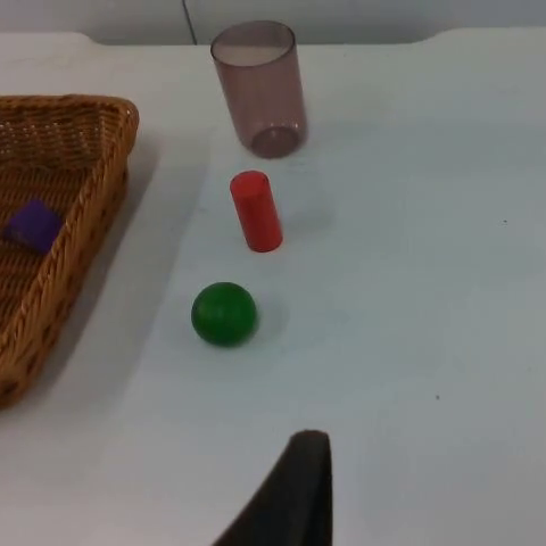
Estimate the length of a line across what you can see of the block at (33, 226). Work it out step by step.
True size ≈ 3.6 cm
Edge pixels: (24, 244), (45, 204)
Apparent size = √((45 − 24)² + (244 − 204)²) = 45 px
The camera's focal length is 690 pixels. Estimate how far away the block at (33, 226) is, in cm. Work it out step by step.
Depth = focal length × true size ÷ apparent size = 690 × 3.6 ÷ 45 = 55.2 cm
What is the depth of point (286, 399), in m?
0.46
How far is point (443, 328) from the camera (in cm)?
48.5
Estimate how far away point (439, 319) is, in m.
0.49
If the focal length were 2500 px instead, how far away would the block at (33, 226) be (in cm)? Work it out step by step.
Depth = focal length × true size ÷ apparent size = 2500 × 3.6 ÷ 45 = 200.0 cm
